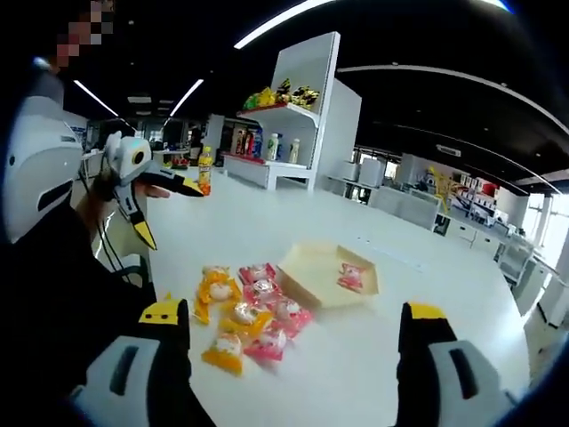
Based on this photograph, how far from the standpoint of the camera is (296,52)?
120.1 cm

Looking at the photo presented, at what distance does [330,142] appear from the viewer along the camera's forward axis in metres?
2.92

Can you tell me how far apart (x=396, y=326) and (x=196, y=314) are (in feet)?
1.07

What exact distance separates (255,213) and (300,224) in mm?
166

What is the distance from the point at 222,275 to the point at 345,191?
340.5 centimetres

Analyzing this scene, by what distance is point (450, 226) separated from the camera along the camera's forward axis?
1632 millimetres

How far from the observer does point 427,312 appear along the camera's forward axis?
75mm

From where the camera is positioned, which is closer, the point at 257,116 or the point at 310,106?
the point at 310,106

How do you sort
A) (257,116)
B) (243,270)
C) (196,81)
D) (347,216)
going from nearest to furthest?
(243,270)
(347,216)
(257,116)
(196,81)

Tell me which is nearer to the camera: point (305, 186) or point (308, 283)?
point (308, 283)

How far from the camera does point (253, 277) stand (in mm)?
311

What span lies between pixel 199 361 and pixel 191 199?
2.211ft

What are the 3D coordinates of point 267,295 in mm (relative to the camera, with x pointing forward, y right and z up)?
(278, -41, -131)

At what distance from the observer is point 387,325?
253mm

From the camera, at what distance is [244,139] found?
1.42m

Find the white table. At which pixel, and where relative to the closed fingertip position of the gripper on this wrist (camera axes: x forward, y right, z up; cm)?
(355, 356), offset (6.7, 7.5, -14.3)

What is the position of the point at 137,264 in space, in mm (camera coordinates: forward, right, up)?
(355, -412, -134)

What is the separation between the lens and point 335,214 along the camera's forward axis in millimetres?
837
